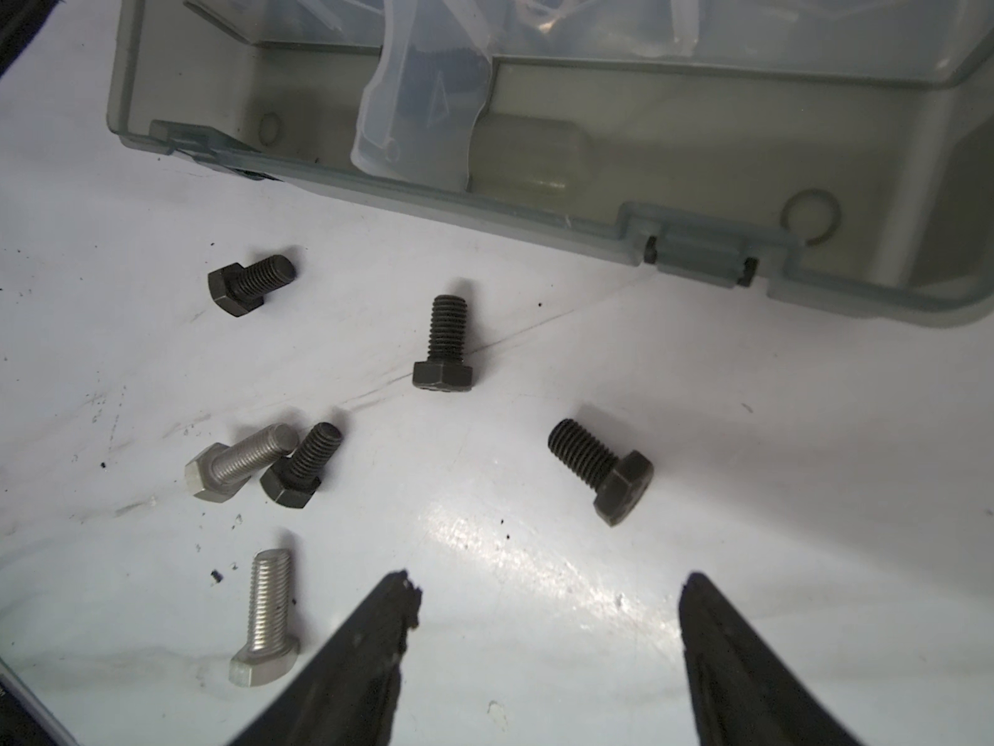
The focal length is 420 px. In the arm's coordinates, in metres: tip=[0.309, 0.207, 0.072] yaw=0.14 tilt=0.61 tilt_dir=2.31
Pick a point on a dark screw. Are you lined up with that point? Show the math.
Dark screw: at (617, 477)
Going straight down, the gripper lands at: (599, 509)
Offset right in the picture ≈ 0.010 m
Offset up in the picture ≈ 0.017 m
Picture right, in the arm's axes = (cos(yaw), sin(yaw)) = (cos(0.14), sin(0.14)) = (0.990, 0.140)
Picture up, in the arm's axes = (-sin(yaw), cos(yaw)) = (-0.140, 0.990)
Move = offset right × picture right + offset up × picture up = 0.010 × (0.990, 0.140) + 0.017 × (-0.140, 0.990) = (0.008, 0.018) m
Goal = tip + move = (0.309, 0.207) + (0.008, 0.018) = (0.317, 0.225) m
Distance to move = √(0.008² + 0.018²) = 0.01970 m
Lined up (within 0.02 m)? 0.01970 < 0.02, so yes
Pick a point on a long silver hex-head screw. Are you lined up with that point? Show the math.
Long silver hex-head screw: at (265, 657)
Going straight down, the gripper lands at: (599, 509)
Offset right in the picture ≈ -0.149 m
Offset up in the picture ≈ -0.073 m
Picture right, in the arm's axes = (cos(yaw), sin(yaw)) = (cos(0.14), sin(0.14)) = (0.990, 0.140)
Picture up, in the arm's axes = (-sin(yaw), cos(yaw)) = (-0.140, 0.990)
Move = offset right × picture right + offset up × picture up = -0.149 × (0.990, 0.140) + (-0.073) × (-0.140, 0.990) = (-0.137, -0.093) m
Goal = tip + move = (0.309, 0.207) + (-0.137, -0.093) = (0.172, 0.114) m
Distance to move = √((-0.137)² + (-0.093)²) = 0.166 m
Lined up (within 0.02 m)? 0.166 ≥ 0.02, so no
